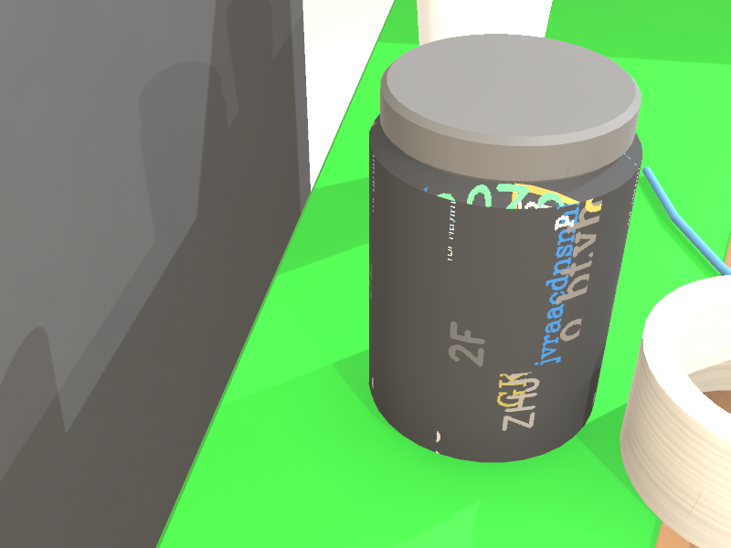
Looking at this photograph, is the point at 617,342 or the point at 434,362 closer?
the point at 434,362

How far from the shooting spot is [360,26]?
2.882 m

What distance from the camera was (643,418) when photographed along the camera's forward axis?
1.002ft

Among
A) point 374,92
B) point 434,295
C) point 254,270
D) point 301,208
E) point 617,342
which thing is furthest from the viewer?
point 301,208

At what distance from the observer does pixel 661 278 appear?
0.421m

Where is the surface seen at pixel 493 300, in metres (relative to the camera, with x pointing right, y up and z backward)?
(0.039, -0.008, -0.280)

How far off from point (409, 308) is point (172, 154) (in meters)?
0.357

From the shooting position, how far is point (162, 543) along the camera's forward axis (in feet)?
0.988

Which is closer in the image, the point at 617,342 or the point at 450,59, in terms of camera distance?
the point at 450,59

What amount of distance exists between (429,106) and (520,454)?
5.04 inches

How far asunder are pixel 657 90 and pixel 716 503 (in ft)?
1.185

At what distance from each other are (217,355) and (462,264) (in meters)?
0.513

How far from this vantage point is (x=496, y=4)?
40.6 cm

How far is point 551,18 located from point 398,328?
1.485 feet

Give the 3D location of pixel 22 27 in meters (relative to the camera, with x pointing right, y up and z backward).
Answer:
(-0.154, 0.110, -0.413)

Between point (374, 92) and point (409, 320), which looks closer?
point (409, 320)

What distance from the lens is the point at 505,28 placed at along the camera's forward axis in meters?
0.414

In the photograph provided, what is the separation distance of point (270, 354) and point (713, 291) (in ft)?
0.566

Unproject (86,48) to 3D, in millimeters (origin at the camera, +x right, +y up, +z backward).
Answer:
(-144, 116, -475)

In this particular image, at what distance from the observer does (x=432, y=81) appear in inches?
11.15

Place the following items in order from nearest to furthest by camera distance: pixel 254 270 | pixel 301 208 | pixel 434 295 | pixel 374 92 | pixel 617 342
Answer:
1. pixel 434 295
2. pixel 617 342
3. pixel 374 92
4. pixel 254 270
5. pixel 301 208

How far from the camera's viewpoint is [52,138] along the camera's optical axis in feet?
1.475

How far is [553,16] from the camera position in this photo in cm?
69.1
